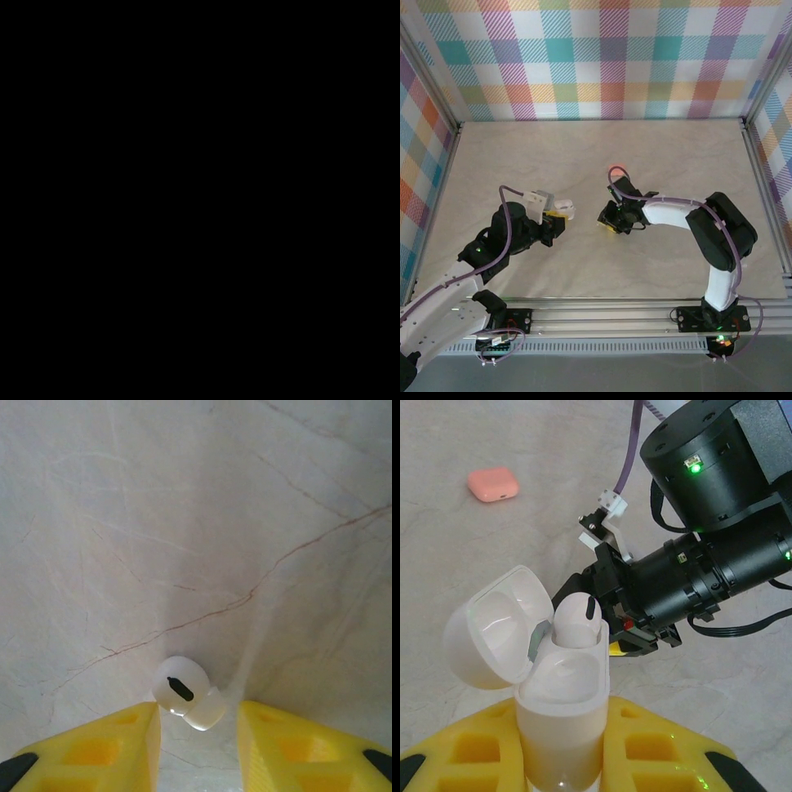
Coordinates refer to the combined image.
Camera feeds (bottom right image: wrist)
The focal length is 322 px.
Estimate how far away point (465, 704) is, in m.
0.254
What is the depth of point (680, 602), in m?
0.223
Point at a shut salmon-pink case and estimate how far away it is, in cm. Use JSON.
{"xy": [493, 483], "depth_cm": 38.1}
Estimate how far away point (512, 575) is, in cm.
9.9
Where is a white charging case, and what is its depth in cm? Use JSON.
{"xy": [564, 714], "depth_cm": 6.1}
